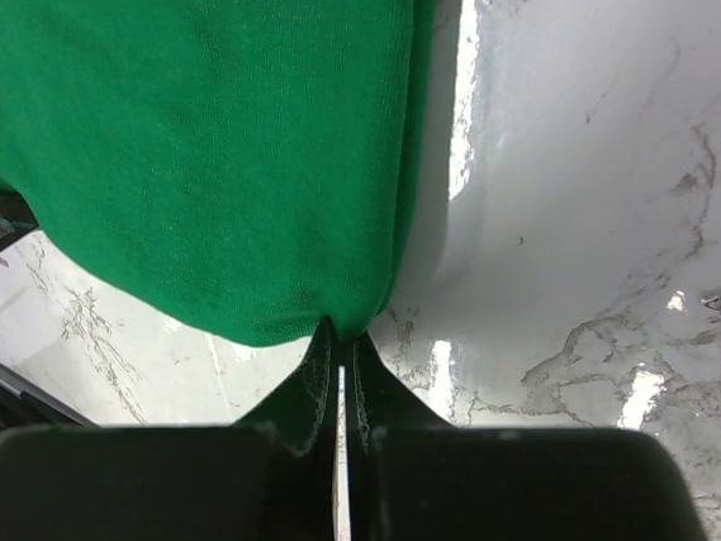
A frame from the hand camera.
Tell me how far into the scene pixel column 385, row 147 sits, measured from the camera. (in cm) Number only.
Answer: 10.6
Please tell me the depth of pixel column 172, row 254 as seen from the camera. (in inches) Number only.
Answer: 6.3
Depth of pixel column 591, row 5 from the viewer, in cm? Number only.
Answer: 8.0
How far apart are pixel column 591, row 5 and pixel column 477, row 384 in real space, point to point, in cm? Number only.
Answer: 9.4
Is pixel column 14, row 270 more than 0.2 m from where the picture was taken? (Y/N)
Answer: Y.
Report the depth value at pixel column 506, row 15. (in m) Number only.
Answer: 0.087
